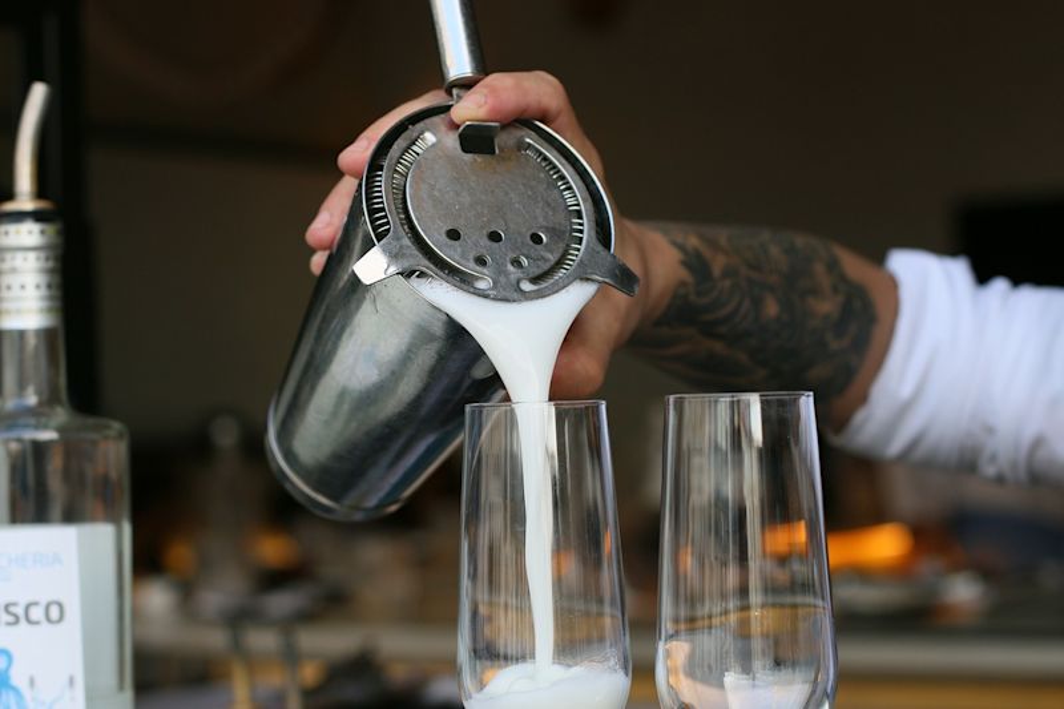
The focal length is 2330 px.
Find the true width of the stainless steel shaker tin.

Probably around 8.6 cm.

teleop here, will the tall drinking glass at [540, 562] fit between the pads at 2.6 cm open?

no

